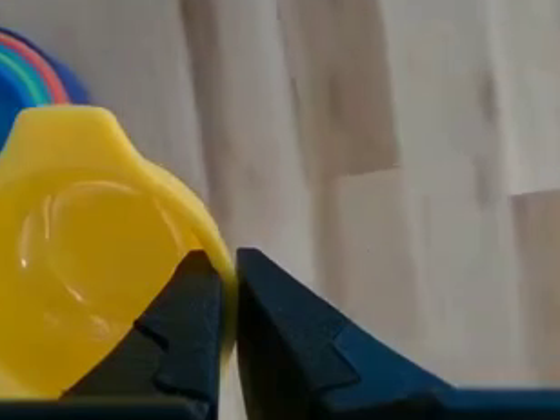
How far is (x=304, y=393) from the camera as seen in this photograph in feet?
0.215

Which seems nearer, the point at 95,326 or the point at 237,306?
the point at 237,306

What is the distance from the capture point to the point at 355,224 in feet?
0.923

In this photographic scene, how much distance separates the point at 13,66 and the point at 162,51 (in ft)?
0.273

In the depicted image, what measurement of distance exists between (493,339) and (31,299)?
232 mm

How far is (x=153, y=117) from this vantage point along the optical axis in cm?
27.1

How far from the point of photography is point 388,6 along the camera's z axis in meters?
0.270

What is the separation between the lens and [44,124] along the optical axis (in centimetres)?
9.5

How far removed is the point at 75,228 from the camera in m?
0.111

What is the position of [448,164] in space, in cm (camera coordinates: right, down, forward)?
(7.3, -2.1, 27.9)

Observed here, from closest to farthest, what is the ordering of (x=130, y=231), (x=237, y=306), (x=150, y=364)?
(x=150, y=364) → (x=237, y=306) → (x=130, y=231)

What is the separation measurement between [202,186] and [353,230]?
0.072 metres

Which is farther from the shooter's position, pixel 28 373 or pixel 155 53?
pixel 155 53

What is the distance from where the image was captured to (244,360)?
9.1 cm

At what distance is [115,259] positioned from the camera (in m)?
0.113

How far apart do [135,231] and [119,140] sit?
21 mm

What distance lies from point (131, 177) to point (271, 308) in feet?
0.125

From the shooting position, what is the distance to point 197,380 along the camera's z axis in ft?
0.200

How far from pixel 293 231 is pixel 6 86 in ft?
0.471

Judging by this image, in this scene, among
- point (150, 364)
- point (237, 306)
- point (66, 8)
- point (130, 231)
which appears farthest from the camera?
point (66, 8)

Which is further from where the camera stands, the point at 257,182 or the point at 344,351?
the point at 257,182

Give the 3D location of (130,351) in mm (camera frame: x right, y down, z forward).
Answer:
(-17, 16, 66)

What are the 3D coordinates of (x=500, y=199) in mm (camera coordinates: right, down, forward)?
(95, -5, 282)
